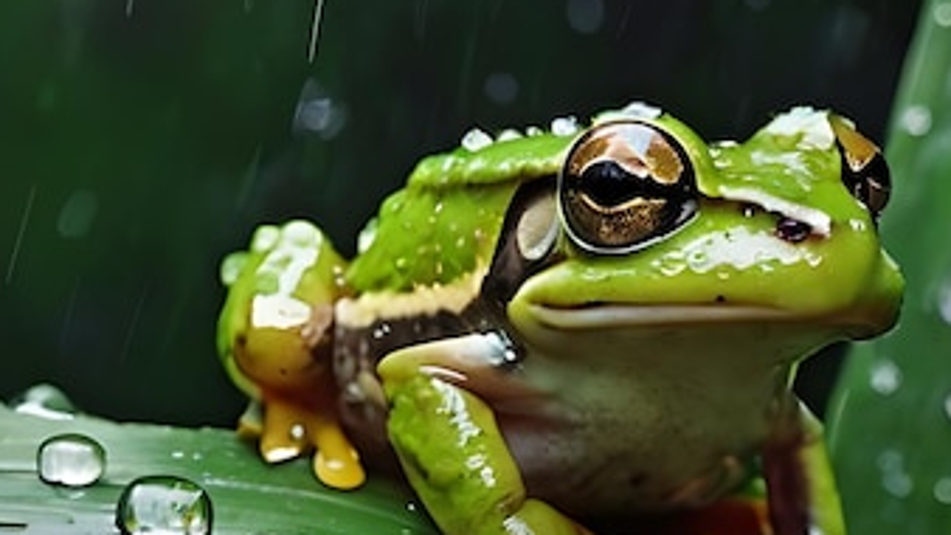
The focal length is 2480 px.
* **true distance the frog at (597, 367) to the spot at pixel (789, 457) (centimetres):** 1.8
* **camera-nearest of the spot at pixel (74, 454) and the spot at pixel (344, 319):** spot at pixel (74, 454)
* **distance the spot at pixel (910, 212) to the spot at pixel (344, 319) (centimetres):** 3.8
